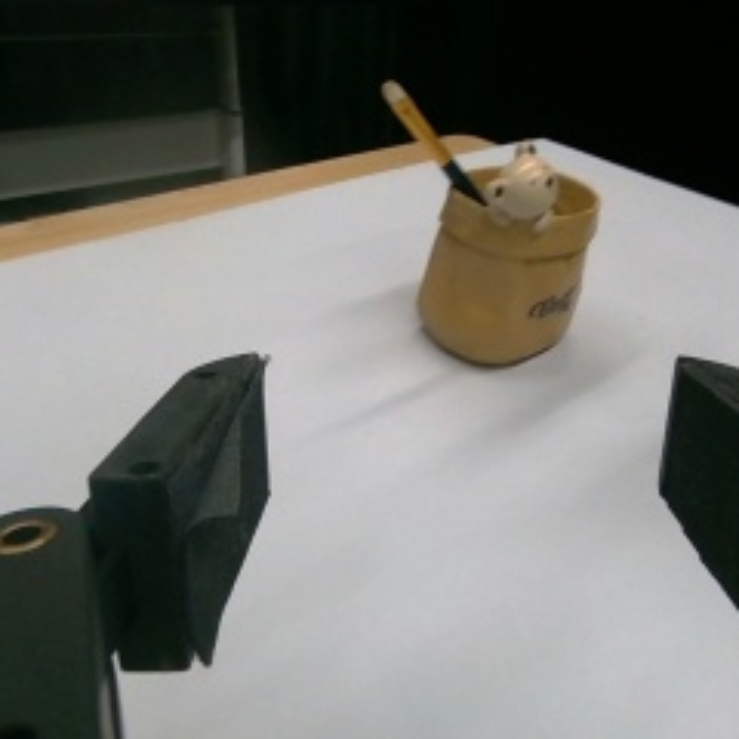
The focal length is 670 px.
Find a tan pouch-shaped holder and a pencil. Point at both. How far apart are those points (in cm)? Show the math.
Tan pouch-shaped holder: pixel (506, 269), depth ~ 30.1 cm
Pencil: pixel (401, 103), depth ~ 28.4 cm
Offset in the image plane ~ 8.3 cm
Depth offset = 30.1 - 28.4 = 1.7 cm
Distance = sqrt(offset in the image plane**2 + depth offset**2) = sqrt(8.3**2 + 1.7**2) = 8.5 cm
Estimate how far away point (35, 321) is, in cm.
33.2
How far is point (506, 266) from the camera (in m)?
0.30
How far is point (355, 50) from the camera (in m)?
1.92
